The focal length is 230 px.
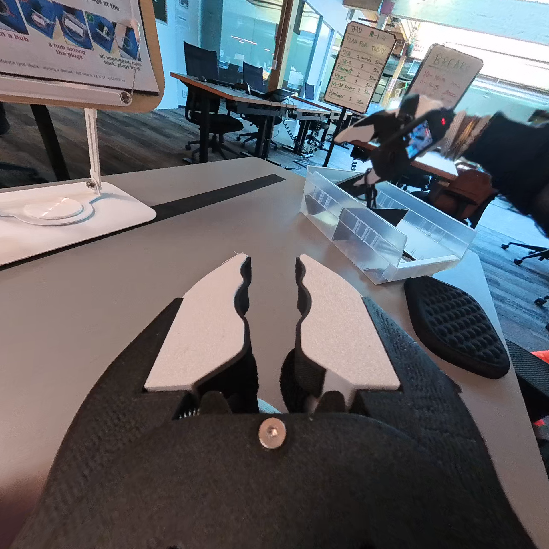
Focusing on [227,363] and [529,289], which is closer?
[227,363]

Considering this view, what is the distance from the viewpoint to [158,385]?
0.063 meters

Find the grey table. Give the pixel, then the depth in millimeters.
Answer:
(89, 312), 236 millimeters

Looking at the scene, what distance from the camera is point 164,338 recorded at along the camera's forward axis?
0.251 feet

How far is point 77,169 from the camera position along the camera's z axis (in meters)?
1.908

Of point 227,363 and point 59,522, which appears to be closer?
point 59,522

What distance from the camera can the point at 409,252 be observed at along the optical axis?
0.523 metres

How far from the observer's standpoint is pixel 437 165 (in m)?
1.504

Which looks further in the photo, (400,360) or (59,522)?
(400,360)

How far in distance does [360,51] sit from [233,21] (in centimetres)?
471.2

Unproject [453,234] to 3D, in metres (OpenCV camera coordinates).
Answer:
(0.350, -0.077, 0.450)

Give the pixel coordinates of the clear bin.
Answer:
(386, 237)

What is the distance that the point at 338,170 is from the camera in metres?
0.535

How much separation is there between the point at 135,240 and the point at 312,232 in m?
0.324

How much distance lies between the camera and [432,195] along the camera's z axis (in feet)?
6.237

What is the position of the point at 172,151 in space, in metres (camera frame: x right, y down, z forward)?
(-1.211, -1.460, 2.745)

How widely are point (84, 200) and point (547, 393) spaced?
796 mm

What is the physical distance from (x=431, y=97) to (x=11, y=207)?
5.211 feet

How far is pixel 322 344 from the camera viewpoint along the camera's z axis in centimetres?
7.4
